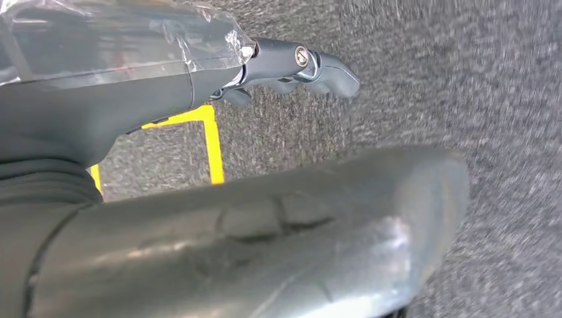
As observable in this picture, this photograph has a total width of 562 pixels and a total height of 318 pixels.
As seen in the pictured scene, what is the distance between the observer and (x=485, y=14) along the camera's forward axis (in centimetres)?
47.7

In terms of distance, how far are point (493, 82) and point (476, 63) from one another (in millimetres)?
42

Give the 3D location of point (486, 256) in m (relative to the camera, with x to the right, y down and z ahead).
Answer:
(0.358, 0.166, 0.495)

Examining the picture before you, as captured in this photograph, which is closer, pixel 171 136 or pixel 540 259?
pixel 540 259

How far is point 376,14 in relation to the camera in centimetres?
54.3

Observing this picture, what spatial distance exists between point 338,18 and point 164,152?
1.764 feet

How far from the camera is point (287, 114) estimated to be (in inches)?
24.55

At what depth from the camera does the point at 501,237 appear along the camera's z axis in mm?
485

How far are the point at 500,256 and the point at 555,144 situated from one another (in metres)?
0.204

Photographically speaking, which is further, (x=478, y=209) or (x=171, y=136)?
(x=171, y=136)

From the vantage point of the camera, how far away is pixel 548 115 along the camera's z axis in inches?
17.81

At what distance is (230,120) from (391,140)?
14.23 inches

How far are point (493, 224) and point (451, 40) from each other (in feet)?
1.079

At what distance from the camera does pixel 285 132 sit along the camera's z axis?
0.627 m

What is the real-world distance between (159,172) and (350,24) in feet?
1.955

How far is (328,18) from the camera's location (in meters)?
0.578

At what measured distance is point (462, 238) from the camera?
1.668 ft

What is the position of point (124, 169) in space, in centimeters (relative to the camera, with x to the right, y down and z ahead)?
(-45.6, 2.5, 83.2)

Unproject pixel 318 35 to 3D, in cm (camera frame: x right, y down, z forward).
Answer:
(7.7, -25.8, 58.7)

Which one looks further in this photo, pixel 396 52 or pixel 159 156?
pixel 159 156

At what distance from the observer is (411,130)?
1.740 ft
